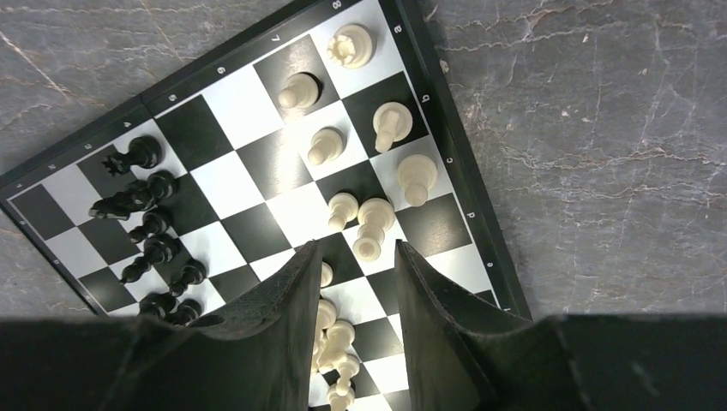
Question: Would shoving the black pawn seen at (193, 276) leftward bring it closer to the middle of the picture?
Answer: no

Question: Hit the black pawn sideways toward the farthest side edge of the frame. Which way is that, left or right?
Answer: right

